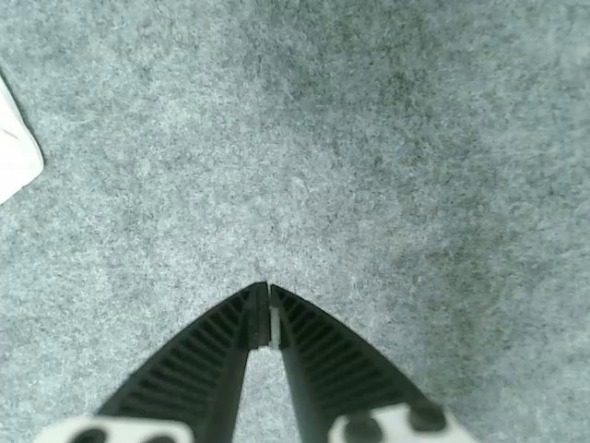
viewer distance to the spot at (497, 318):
8.6 in
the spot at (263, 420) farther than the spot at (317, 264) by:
1.8 in
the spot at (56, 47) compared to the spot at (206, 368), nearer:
the spot at (206, 368)
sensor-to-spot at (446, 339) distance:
8.9 in
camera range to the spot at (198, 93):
6.6 in
